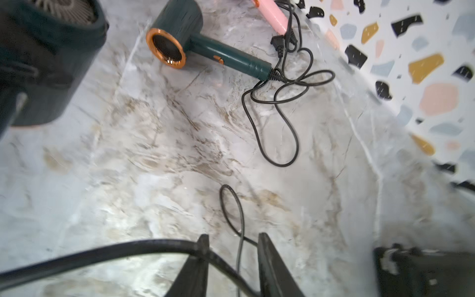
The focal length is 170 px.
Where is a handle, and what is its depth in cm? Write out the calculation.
Location: (228, 56)
Edge pixels: (190, 40), (269, 73)
Size in pixels = √((269 − 190)² + (73 − 40)²) = 86 px
Physical size ≈ 16.1 cm
Depth = focal length × physical size / size in pixels = 170 × 16.1 / 86 = 31.8 cm
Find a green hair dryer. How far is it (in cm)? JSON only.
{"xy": [174, 36], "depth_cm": 28.6}
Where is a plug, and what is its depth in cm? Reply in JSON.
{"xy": [277, 42], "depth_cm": 37.9}
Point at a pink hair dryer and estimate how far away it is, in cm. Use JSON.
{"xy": [269, 11], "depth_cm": 38.1}
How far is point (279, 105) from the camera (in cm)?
34.6
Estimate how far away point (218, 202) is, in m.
0.278
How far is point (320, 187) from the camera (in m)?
0.303
